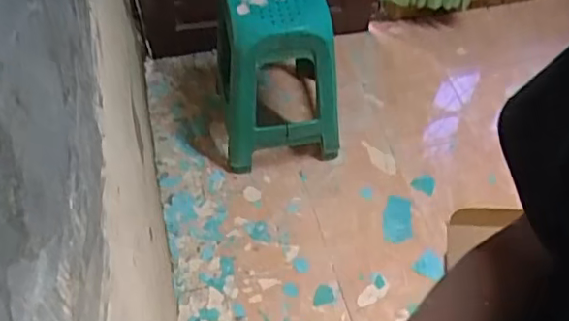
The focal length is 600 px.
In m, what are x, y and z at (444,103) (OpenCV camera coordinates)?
(0.720, -0.257, 2.669)

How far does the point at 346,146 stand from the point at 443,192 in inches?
12.41

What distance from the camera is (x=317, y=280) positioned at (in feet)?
5.05

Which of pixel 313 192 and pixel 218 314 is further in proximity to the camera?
pixel 313 192

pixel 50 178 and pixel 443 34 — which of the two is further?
pixel 443 34

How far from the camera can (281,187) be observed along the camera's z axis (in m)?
1.68

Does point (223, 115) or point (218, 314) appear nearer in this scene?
point (218, 314)

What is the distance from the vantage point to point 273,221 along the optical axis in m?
1.62

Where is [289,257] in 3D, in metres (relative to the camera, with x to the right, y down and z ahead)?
(0.013, 0.254, 1.570)

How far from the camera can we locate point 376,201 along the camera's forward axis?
1.72 metres

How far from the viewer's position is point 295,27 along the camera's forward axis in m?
1.42

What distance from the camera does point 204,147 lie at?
1.74 metres

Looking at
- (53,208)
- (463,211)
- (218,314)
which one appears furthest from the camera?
(463,211)

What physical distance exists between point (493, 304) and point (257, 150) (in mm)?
1307

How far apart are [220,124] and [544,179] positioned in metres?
1.45

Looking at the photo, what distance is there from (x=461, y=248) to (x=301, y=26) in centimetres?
73.1

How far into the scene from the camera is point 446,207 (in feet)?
5.46

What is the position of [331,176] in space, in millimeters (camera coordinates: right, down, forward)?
(136, 48, 1730)

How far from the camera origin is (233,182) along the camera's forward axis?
1.67 m

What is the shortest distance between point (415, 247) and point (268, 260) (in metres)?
0.40

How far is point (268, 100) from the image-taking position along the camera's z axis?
73.51 inches

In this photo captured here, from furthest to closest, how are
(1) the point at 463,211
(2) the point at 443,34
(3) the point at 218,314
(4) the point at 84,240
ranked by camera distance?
(2) the point at 443,34
(1) the point at 463,211
(3) the point at 218,314
(4) the point at 84,240

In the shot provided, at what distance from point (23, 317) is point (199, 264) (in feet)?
3.94
